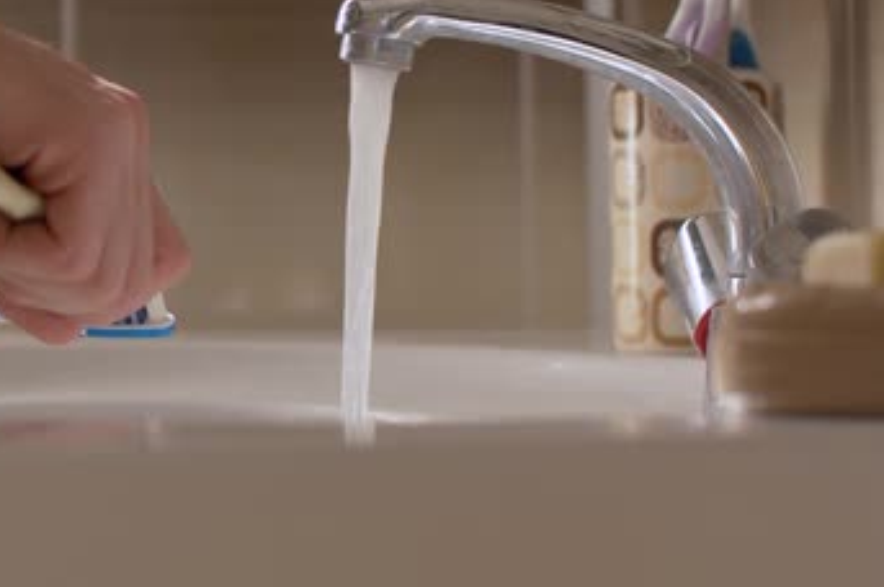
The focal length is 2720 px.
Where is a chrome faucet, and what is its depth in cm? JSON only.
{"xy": [668, 83], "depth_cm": 95.9}
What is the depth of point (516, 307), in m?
1.602
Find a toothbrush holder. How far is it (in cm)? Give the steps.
Pixel: (655, 212)
Endpoints: (630, 351), (733, 70)
Size in the image = √((733 - 630)² + (351 - 70)²) = 299 px
Physical size ≈ 13.6 cm
Depth = focal length × physical size / size in the image = 2720 × 13.6 / 299 = 123.7 cm
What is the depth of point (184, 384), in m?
1.114
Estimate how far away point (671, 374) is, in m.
1.051
